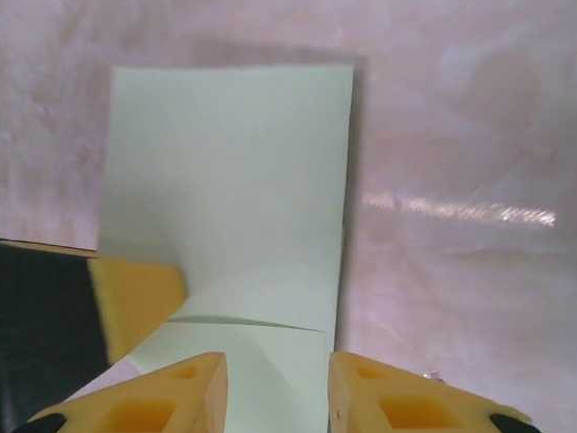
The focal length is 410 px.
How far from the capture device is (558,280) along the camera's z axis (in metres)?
0.120

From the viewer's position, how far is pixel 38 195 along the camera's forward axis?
31.1cm

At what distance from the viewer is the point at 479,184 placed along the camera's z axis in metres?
0.132

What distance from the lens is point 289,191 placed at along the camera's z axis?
0.172 meters

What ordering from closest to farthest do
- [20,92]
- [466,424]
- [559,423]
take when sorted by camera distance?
1. [466,424]
2. [559,423]
3. [20,92]

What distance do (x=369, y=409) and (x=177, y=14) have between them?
21.6cm

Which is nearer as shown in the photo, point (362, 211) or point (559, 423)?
point (559, 423)

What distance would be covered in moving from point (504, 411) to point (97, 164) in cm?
26.1

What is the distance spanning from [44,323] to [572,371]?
15.4 centimetres

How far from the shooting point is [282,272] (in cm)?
17.3

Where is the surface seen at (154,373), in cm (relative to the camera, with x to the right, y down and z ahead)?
(-2.6, 3.1, 7.8)

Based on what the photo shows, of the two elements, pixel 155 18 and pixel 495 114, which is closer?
pixel 495 114

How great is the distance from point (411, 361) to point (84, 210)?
0.747 ft

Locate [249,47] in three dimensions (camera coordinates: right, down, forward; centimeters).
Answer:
(-1.8, -7.8, 18.7)

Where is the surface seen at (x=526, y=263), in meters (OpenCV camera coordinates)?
(0.072, 0.014, 0.124)

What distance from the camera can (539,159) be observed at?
122 mm

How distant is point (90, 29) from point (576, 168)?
0.282m

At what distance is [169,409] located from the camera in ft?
0.222

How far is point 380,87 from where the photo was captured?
0.495 feet

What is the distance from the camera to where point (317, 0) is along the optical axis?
166 mm

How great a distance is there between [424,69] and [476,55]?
17mm

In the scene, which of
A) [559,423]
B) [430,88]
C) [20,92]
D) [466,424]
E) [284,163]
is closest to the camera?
[466,424]

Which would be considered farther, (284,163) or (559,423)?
(284,163)
